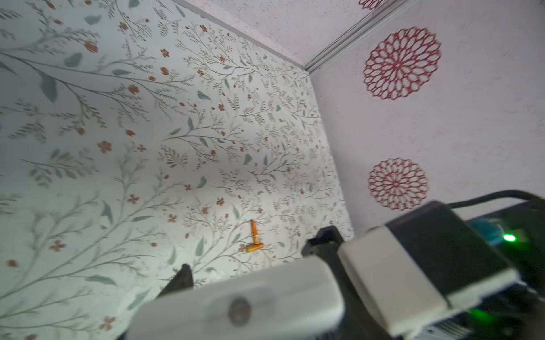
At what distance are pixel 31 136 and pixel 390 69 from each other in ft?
2.925

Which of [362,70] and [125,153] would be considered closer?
[125,153]

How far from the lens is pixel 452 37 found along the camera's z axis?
54.5 centimetres

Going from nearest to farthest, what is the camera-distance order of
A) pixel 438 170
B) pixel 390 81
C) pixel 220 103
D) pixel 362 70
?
1. pixel 220 103
2. pixel 438 170
3. pixel 390 81
4. pixel 362 70

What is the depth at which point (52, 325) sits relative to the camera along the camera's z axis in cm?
20.1

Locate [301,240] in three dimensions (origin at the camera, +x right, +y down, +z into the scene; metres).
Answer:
(0.117, 0.179, 0.502)

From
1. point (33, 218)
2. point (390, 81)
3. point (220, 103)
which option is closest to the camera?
point (33, 218)

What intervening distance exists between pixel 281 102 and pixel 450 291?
59.4cm

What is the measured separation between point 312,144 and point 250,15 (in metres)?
0.419

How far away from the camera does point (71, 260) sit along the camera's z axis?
222 mm

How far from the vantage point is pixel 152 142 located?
316mm

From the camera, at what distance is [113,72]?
0.305 m

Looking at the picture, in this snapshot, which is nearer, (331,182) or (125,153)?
(125,153)

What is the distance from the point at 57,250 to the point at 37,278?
28mm

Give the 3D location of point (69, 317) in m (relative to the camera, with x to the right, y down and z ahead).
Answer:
(-0.207, 0.156, 0.211)

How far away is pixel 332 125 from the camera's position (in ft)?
2.651

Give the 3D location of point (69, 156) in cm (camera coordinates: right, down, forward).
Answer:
(-23.9, -1.4, 24.5)

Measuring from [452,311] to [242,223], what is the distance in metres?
0.349

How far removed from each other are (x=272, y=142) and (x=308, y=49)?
0.474 m

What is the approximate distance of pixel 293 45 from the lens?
71.8 cm

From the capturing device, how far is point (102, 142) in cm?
27.2

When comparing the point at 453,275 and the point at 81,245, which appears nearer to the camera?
the point at 453,275

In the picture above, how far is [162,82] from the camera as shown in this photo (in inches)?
14.02
